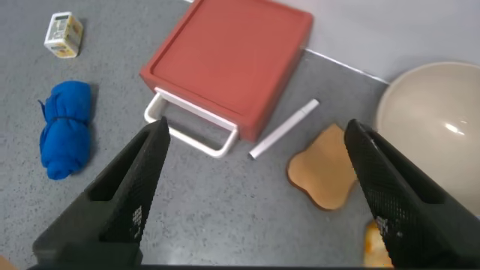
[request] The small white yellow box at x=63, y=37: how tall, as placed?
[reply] roughly 4.3cm
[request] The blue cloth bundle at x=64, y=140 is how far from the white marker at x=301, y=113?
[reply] roughly 37.3cm
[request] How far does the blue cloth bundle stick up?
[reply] roughly 5.7cm
